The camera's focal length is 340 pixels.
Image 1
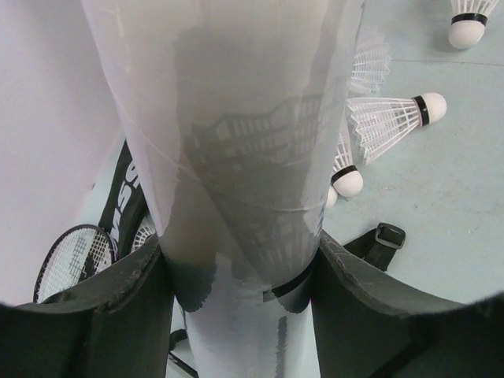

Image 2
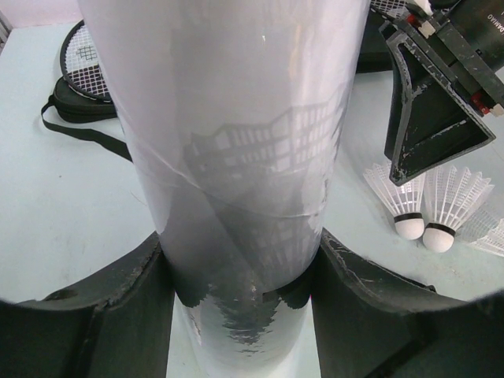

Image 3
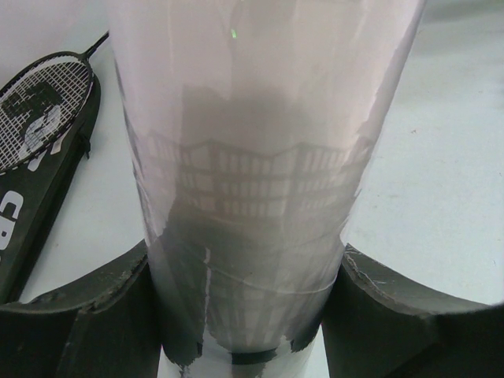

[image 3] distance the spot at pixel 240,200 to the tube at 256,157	9 millimetres
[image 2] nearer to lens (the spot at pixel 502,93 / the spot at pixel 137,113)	the spot at pixel 137,113
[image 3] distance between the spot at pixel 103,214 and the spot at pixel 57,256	76 millimetres
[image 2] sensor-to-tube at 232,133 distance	68 millimetres
